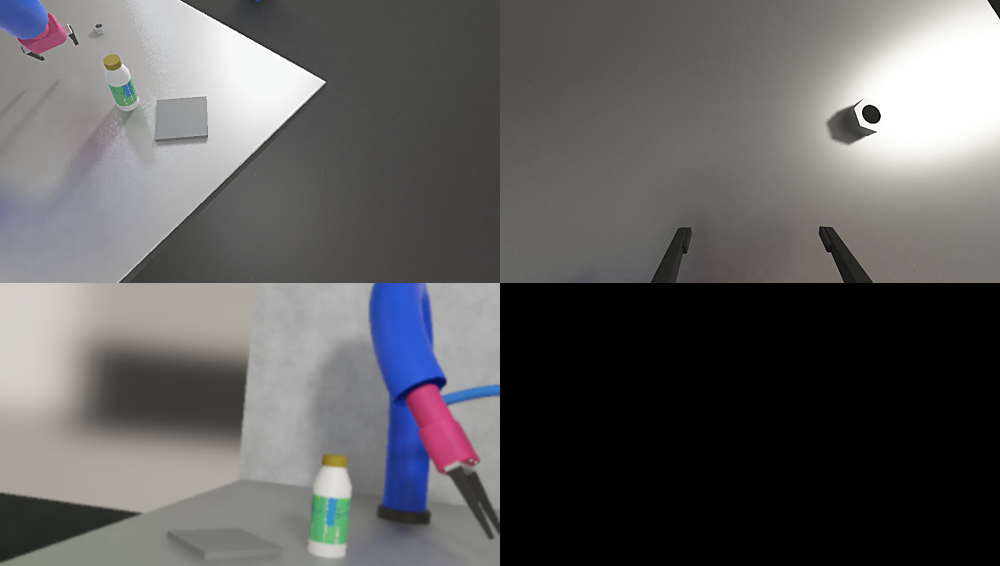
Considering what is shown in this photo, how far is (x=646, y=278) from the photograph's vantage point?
156 millimetres

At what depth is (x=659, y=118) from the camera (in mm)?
183

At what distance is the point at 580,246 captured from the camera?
6.06 inches

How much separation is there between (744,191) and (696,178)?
0.118 feet

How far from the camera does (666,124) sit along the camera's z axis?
18.2 centimetres

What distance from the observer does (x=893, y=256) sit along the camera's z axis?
188 millimetres

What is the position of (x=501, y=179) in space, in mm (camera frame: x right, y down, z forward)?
(-162, 25, 155)

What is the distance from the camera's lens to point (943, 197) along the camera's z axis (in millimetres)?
207

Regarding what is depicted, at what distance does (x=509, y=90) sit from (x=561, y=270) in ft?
0.426

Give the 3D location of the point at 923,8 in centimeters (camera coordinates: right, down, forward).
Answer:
(17.7, -13.6, 25.7)

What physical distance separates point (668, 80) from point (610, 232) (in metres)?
0.116

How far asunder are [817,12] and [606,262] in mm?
263

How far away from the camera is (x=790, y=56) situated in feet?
0.707

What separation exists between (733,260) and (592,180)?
0.360ft

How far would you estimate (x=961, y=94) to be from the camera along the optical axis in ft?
0.777

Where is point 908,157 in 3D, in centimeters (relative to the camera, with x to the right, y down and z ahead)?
(13.2, 1.3, 21.1)

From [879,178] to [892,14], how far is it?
165mm

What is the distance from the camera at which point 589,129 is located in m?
0.172
